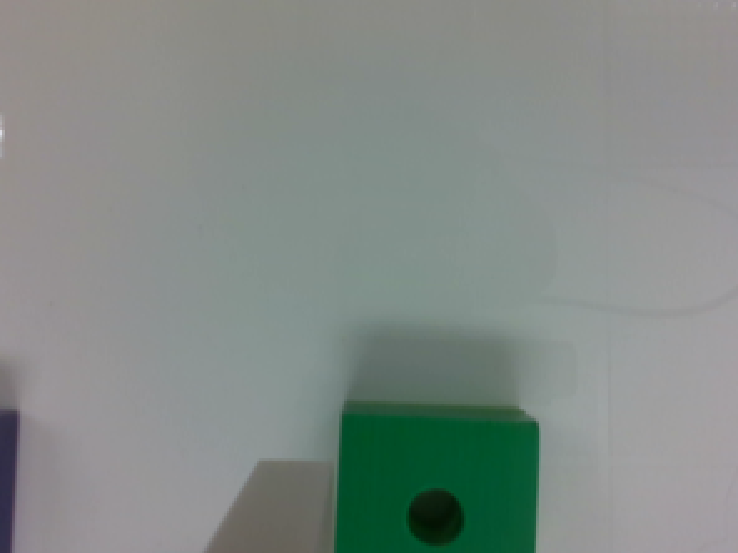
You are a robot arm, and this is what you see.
**Question:** How far back from the lens is point column 469, row 389 (cm)? Roughly is fine. Just the number.
**Answer:** 25

**Question:** distance between the green block at column 437, row 496 and point column 624, row 188 (cm)? Roughly is fine. Just the number.
**Answer:** 12

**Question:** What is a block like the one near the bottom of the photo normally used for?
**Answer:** It is normally used for stacking, building or sorting.

**Question:** How far off is point column 539, row 95 from whoever took this picture (cm)? Roughly is fine. Just the number.
**Answer:** 25

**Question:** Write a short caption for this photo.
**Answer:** Green block on a white surface

**Question:** What distance separates the green block at column 437, row 496 from the camera (cm)? Roughly is fine. Just the number.
**Answer:** 24

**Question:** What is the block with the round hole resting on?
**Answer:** A pale, smooth surface

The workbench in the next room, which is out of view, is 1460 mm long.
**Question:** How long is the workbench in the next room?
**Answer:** 1460 mm

